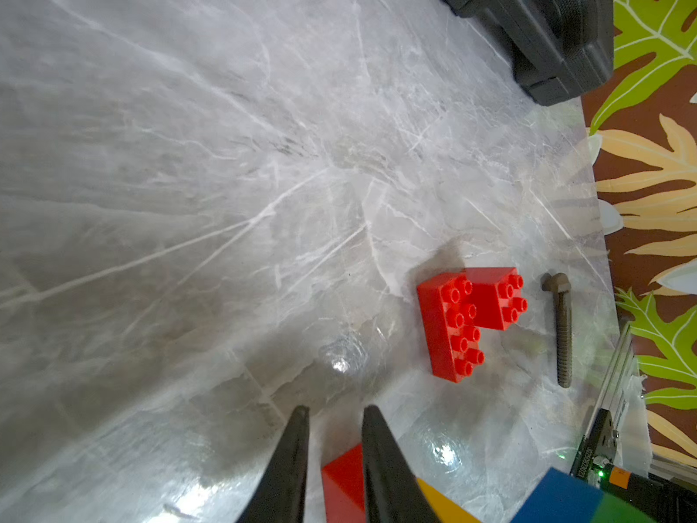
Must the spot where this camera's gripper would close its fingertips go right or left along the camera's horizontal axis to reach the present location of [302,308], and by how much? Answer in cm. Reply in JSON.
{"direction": "left", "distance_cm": 2.0}

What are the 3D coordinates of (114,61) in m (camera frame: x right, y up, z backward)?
(-0.088, 0.070, -0.105)

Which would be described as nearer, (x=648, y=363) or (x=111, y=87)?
(x=111, y=87)

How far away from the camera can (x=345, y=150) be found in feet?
0.562

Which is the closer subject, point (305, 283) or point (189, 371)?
point (189, 371)

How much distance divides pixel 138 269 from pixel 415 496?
0.113 meters

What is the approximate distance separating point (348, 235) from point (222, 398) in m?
0.100

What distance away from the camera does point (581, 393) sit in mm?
404

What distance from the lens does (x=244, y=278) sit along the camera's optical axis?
0.133 meters

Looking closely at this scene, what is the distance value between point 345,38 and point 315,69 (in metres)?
0.033

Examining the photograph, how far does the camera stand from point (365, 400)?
0.577 ft

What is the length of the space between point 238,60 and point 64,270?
109mm

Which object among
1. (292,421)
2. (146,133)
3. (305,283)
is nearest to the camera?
(292,421)

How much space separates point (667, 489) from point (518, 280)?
330 millimetres

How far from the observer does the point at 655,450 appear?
2.015 ft

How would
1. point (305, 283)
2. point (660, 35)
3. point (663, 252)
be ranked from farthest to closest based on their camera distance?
1. point (663, 252)
2. point (660, 35)
3. point (305, 283)

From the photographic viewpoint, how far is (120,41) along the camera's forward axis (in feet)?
0.348

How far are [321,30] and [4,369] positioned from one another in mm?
194

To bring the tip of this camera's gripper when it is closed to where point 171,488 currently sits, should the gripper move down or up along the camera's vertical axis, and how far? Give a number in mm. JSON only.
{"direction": "down", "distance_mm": 34}

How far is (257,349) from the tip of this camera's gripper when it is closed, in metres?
0.057

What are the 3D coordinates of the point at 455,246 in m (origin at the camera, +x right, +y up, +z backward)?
(0.085, 0.011, -0.237)

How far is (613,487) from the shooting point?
362mm

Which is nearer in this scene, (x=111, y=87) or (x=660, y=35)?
(x=111, y=87)

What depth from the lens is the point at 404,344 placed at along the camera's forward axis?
19.8 cm

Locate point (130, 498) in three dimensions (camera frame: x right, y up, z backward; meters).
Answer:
(-0.080, -0.082, -0.105)

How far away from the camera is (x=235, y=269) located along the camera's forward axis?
13.0cm

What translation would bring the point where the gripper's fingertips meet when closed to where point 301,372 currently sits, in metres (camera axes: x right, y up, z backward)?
(-0.020, -0.004, -0.054)
